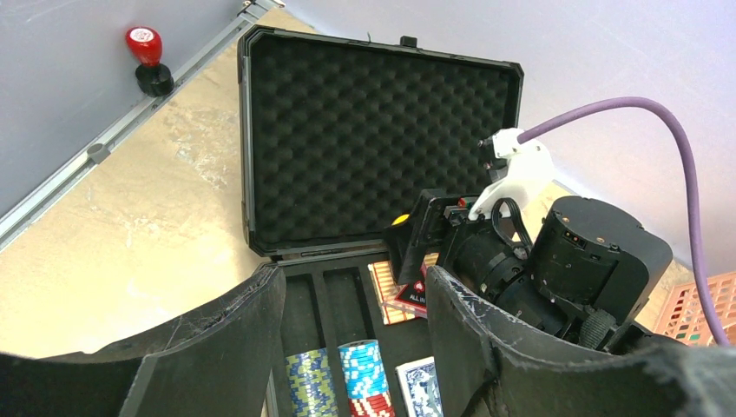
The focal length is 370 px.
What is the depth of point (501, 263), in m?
0.277
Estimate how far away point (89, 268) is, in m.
0.351
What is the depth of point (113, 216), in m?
0.378
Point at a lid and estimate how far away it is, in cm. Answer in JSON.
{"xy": [369, 116], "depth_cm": 40.4}
